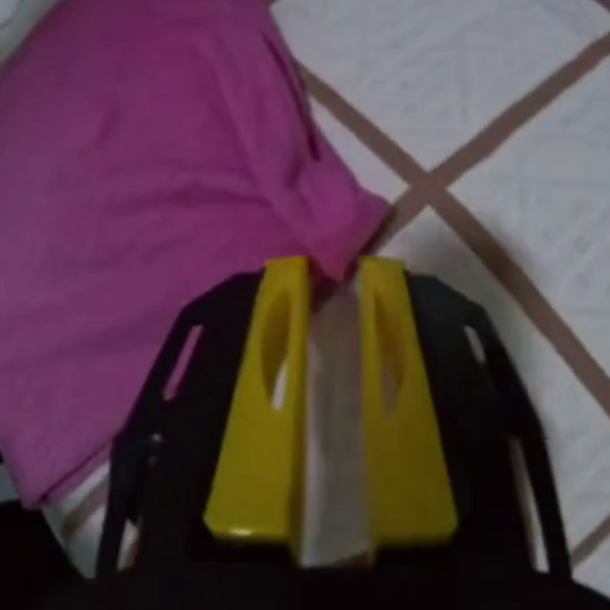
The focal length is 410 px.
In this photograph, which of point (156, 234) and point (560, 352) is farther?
point (156, 234)

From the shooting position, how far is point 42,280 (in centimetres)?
29.3

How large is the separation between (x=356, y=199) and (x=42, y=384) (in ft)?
0.912

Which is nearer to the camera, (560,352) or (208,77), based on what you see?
(560,352)

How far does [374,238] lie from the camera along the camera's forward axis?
9.58 inches

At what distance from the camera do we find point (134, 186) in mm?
276

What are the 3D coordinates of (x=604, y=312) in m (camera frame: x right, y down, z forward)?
(0.176, 0.003, 0.198)

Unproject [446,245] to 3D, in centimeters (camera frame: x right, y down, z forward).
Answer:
(8.4, -3.6, 23.1)

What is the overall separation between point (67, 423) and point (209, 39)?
314 millimetres

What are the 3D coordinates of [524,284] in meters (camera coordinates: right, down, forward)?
(0.127, -0.013, 0.215)

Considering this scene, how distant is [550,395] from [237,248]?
0.209 m

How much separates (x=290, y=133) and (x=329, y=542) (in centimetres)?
26.1

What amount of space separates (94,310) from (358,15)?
11.96 inches

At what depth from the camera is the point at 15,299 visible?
11.74 inches

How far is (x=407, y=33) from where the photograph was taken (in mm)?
263

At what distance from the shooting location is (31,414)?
0.290 m

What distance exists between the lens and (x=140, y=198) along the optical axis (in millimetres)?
275

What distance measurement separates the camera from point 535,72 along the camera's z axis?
23.1 centimetres

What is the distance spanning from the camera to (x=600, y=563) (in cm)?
17.5

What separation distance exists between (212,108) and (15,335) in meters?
0.242
